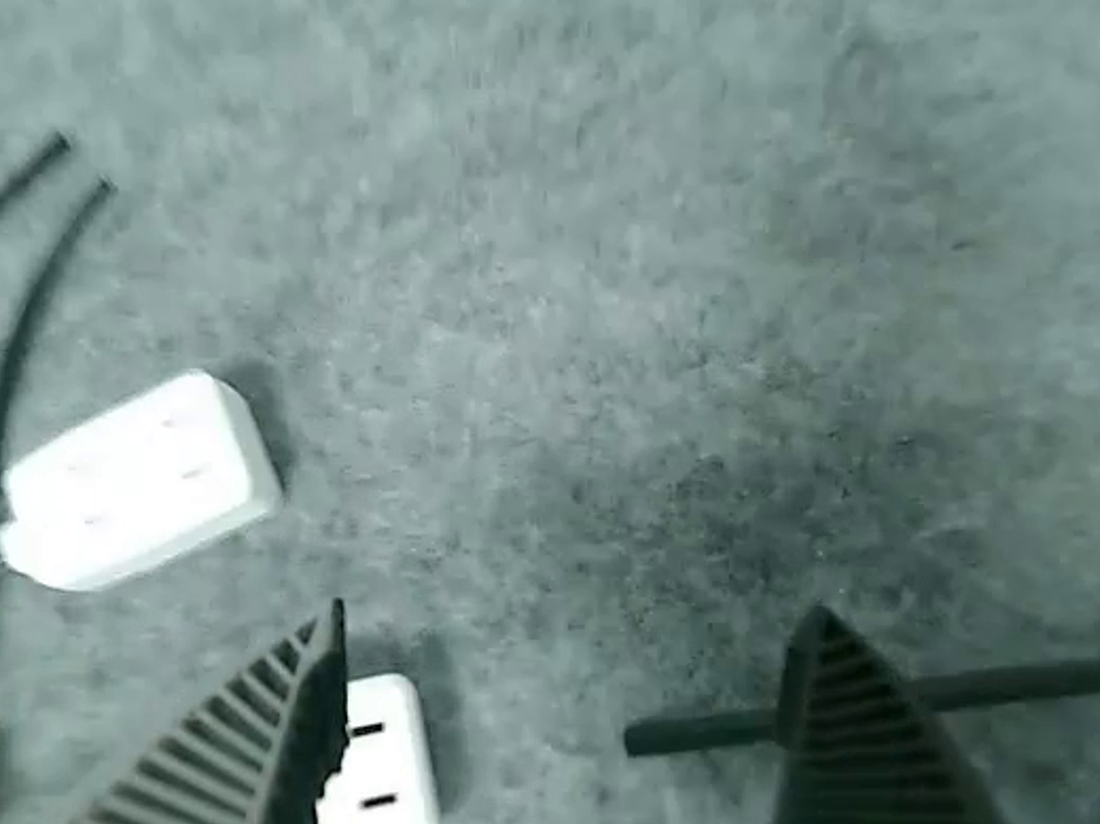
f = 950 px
Input: How long is the white plug at column 168, row 471 in m?
Output: 0.059
Input: Give your best guess for how wide the white plug at column 168, row 471 is. Report lengths in m.
Output: 0.032
